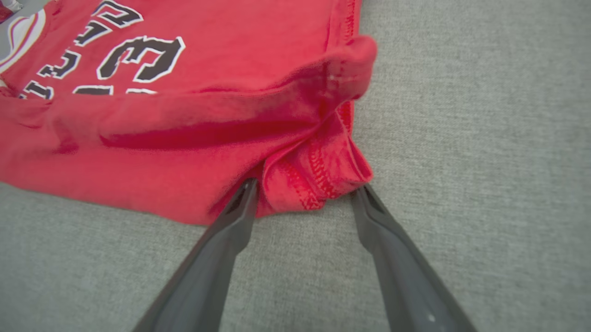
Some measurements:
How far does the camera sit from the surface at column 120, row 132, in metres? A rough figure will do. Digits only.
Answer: 0.12
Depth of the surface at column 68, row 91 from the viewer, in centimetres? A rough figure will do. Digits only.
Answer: 16
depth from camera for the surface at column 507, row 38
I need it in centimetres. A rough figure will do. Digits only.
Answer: 13
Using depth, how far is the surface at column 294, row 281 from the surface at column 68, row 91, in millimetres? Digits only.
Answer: 210
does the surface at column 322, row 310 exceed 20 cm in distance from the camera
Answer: no
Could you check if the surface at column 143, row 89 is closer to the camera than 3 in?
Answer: no
